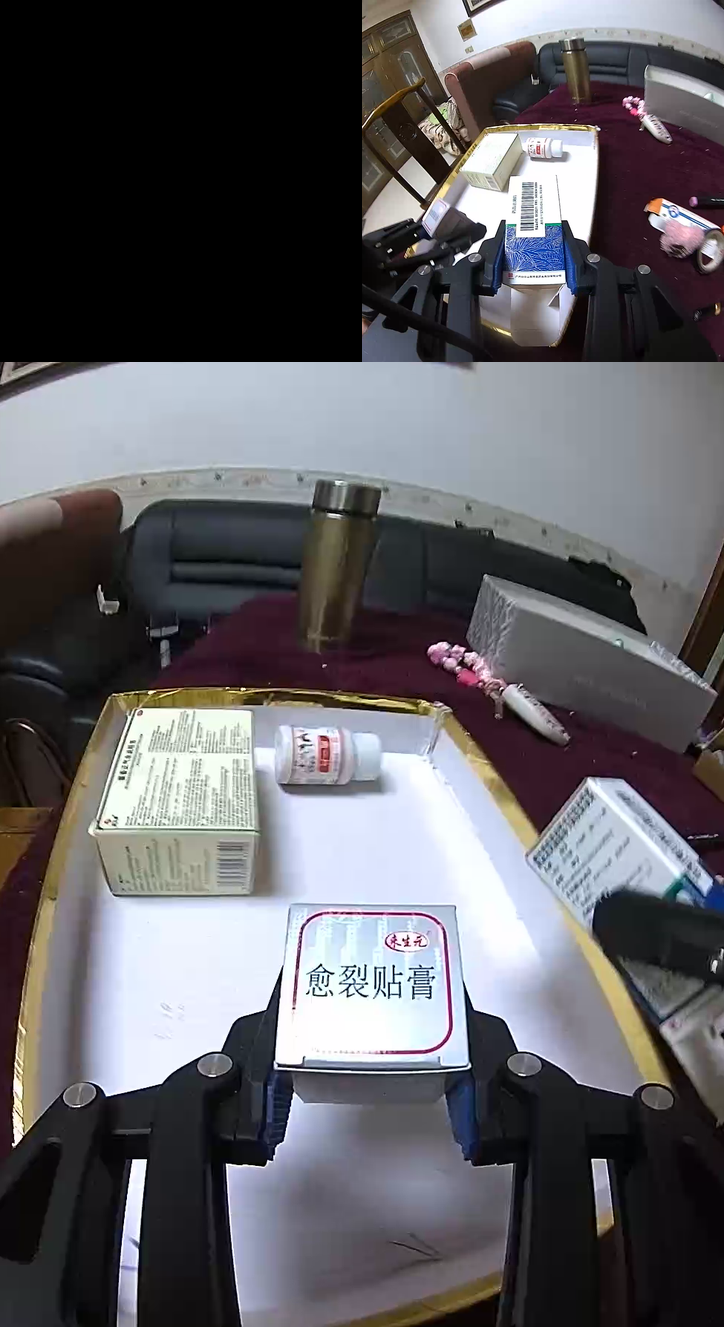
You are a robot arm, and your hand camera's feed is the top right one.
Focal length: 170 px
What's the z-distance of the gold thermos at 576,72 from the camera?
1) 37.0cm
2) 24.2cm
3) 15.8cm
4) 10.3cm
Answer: 1) 37.0cm
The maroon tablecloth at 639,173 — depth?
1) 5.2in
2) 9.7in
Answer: 2) 9.7in
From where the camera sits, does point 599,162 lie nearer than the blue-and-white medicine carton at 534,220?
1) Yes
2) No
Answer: 2) No
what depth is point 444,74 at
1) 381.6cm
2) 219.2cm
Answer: 2) 219.2cm
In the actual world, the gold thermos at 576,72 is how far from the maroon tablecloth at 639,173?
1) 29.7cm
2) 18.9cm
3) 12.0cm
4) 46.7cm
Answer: 1) 29.7cm
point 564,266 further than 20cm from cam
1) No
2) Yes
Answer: 1) No
